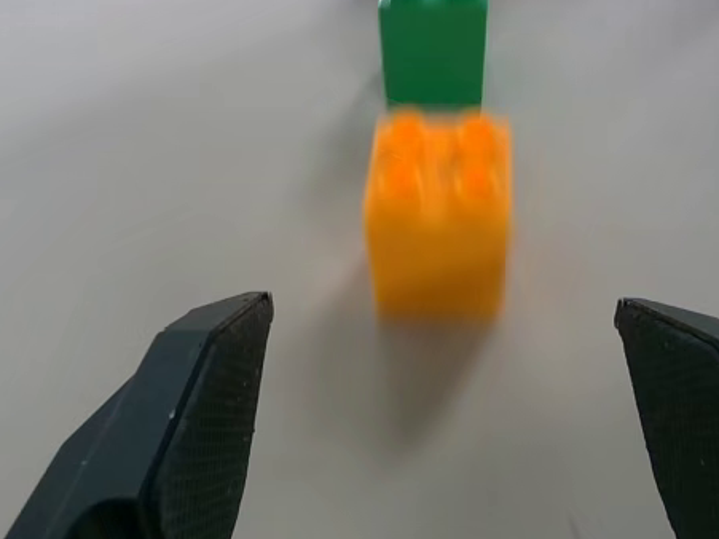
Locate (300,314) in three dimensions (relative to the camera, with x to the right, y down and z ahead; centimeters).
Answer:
(-1.5, 1.2, 16.6)

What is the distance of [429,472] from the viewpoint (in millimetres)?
135

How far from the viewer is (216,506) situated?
72 mm

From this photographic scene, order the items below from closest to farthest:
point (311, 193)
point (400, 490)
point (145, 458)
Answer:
point (145, 458)
point (400, 490)
point (311, 193)

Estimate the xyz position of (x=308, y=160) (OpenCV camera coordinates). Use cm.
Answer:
(-1.6, -3.5, 20.3)

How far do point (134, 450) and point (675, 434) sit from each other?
6.5 cm

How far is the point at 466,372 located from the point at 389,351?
2.0cm

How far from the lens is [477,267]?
0.146 m

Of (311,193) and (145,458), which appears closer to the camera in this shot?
(145,458)

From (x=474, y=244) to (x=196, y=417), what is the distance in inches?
3.44

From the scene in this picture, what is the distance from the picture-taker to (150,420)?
65 millimetres

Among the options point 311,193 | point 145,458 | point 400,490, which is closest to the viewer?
point 145,458

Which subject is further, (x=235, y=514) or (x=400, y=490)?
(x=400, y=490)

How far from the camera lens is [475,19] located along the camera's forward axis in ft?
0.621

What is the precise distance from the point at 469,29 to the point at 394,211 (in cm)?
8.4

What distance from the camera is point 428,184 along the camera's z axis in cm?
14.5

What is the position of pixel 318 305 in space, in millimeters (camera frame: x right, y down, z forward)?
(-11, 9, 167)

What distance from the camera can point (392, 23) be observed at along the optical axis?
0.196m

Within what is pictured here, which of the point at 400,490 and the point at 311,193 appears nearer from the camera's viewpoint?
the point at 400,490

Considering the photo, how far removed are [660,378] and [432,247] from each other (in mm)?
69

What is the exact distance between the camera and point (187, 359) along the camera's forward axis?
7.3cm

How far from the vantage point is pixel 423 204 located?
141 mm

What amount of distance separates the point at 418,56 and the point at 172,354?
156 millimetres
